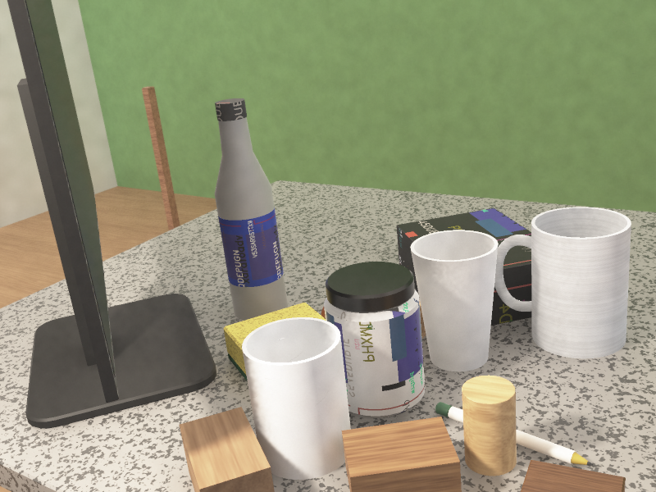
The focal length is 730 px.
Okay, how far behind the block located at x=402, y=457 does the monitor located at x=140, y=329 sit?
=> 0.281 m
Okay, how far behind the spot at pixel x=641, y=466 does the bottle located at x=247, y=219 sit?
=> 0.238 m
Okay, how far behind the spot at pixel x=169, y=459 does the spot at pixel x=577, y=53 sit?
=> 2.134 m
Okay, how far behind the cylinder located at x=489, y=425 does the spot at pixel x=610, y=220 sit?
=> 0.165 m
Okay, how far behind the spot at pixel x=257, y=425 does the spot at pixel x=81, y=327 sit?
=> 0.158 m
